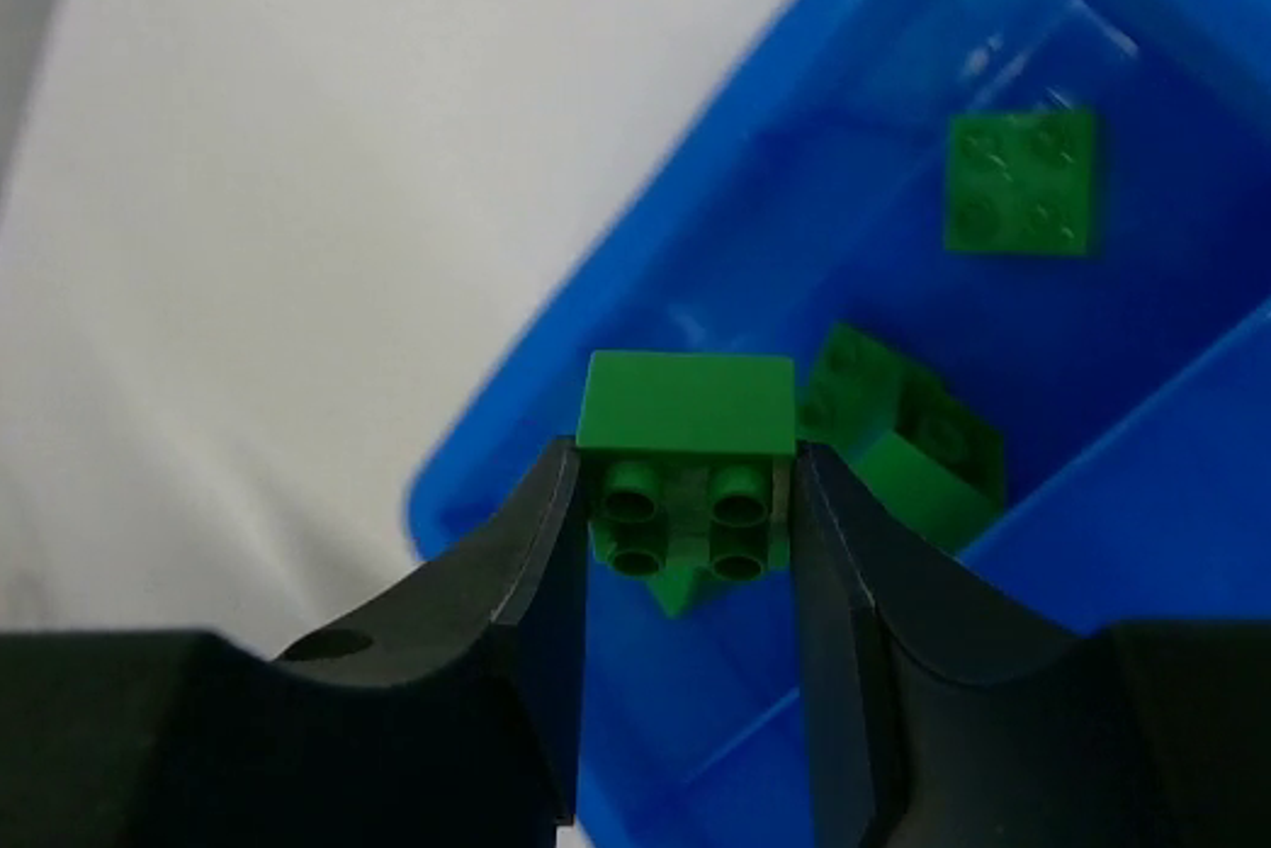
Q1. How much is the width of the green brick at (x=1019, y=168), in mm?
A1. 32 millimetres

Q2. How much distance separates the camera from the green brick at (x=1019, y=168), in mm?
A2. 212 millimetres

